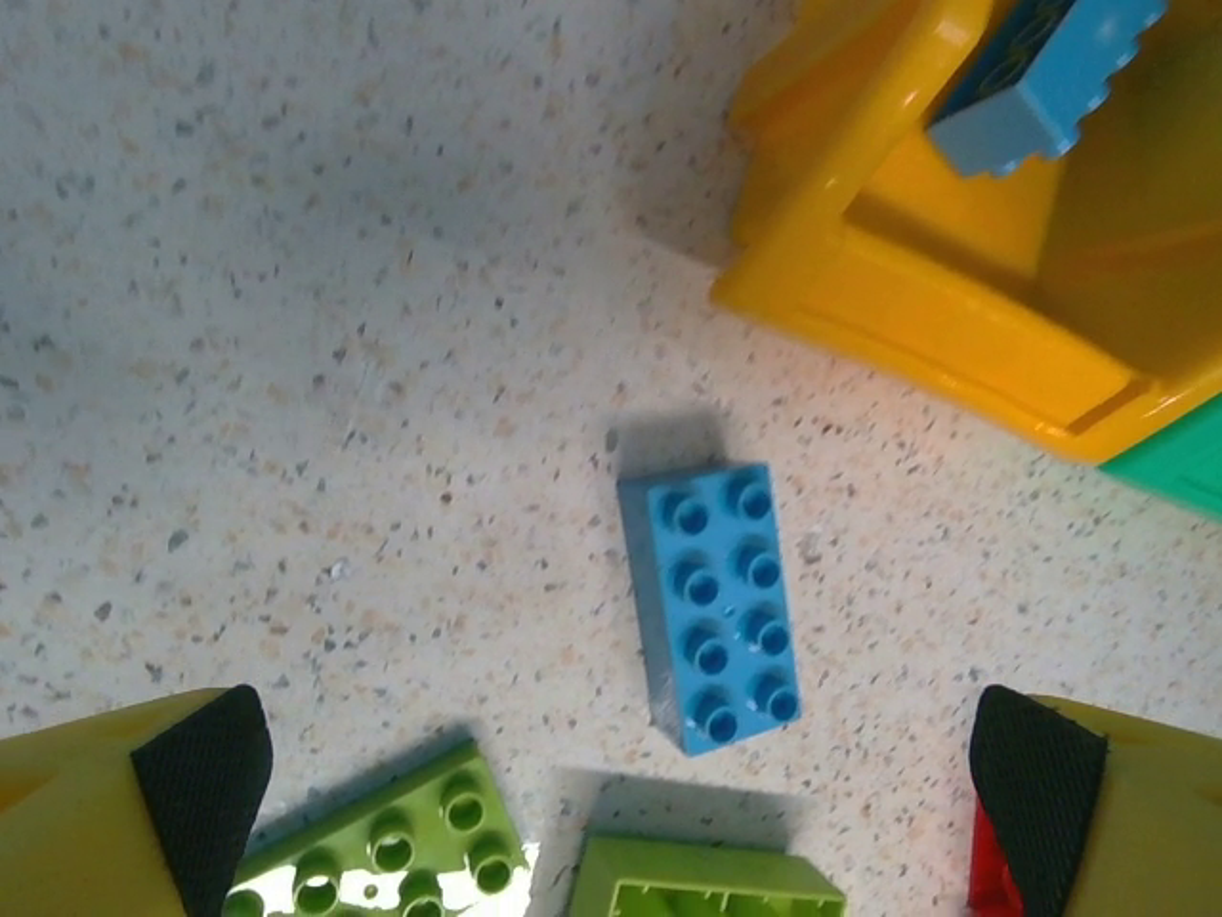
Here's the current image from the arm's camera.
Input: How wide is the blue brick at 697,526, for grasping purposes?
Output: About 34 mm.
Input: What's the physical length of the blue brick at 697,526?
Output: About 62 mm.
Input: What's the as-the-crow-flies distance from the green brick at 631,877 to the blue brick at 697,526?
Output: approx 79 mm
